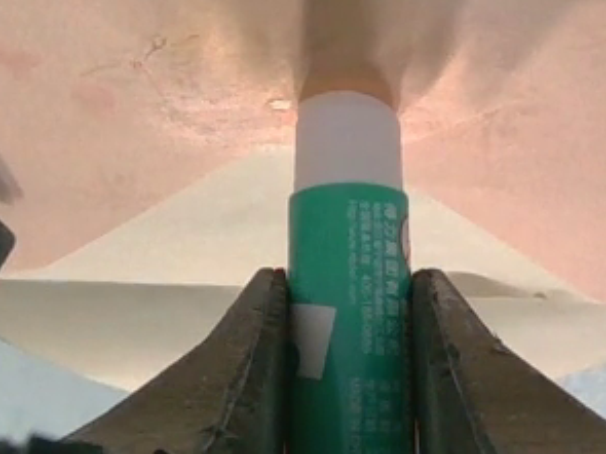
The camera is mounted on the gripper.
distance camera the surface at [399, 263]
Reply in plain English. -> It's 13.8 centimetres away.
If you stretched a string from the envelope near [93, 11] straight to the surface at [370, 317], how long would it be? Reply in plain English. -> It comes to 6.2 centimetres.
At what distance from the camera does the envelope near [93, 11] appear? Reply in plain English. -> Its depth is about 13.4 centimetres.
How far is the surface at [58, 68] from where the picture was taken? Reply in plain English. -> I'd estimate 14.6 centimetres.
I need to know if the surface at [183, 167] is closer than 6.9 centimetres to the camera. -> Nope
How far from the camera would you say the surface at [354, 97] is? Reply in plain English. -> That's 14.4 centimetres.
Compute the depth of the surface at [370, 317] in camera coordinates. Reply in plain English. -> Around 13.1 centimetres.
